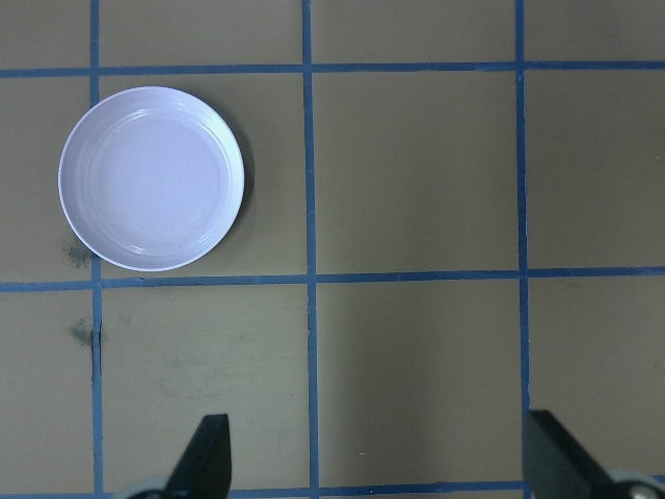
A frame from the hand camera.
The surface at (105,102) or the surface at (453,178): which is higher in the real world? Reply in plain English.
It's the surface at (105,102).
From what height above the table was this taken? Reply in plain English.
The camera is at 54.1 cm.
